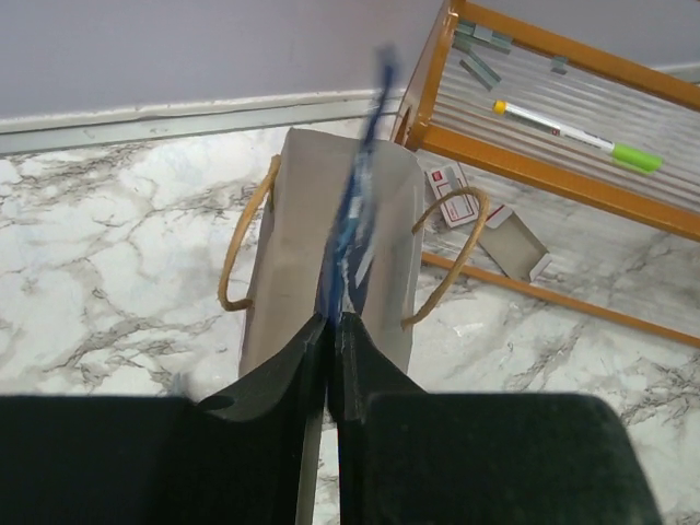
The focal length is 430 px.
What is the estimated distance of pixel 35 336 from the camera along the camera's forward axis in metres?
0.39

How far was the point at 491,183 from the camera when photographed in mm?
498

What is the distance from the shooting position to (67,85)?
0.41 m

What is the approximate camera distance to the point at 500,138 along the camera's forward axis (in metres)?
0.33

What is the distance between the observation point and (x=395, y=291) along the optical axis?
0.835 feet

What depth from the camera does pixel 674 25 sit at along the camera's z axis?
1.685 feet

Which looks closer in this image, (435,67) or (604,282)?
(435,67)

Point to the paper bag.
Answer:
(282, 246)

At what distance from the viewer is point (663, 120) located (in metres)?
0.36

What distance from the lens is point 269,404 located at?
0.232 ft

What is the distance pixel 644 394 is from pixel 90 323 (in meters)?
0.57

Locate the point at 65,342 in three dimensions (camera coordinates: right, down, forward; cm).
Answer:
(-26.5, 6.8, 38.9)

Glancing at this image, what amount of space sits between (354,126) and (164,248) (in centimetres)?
24.8

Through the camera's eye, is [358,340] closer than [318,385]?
No

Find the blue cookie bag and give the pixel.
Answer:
[358, 209]

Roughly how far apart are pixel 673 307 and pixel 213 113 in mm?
571

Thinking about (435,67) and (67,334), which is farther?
(67,334)

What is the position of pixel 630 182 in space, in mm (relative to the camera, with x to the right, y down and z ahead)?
(220, -69, 338)

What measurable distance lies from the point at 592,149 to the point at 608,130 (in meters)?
0.03
